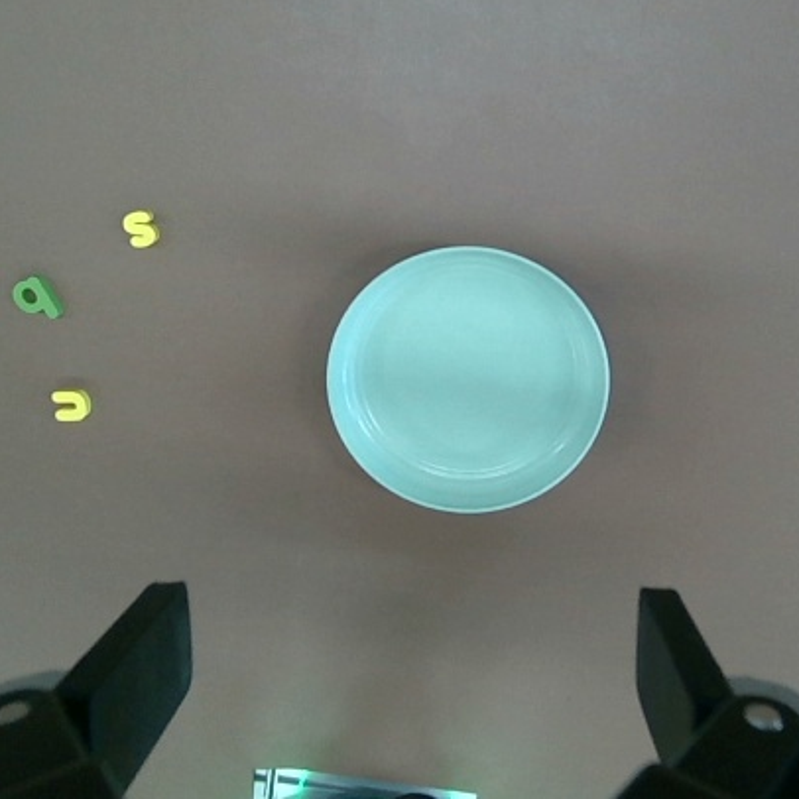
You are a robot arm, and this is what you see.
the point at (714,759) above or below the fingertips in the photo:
Below.
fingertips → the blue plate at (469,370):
0.39 metres.
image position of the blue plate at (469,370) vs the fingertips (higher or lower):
Higher.
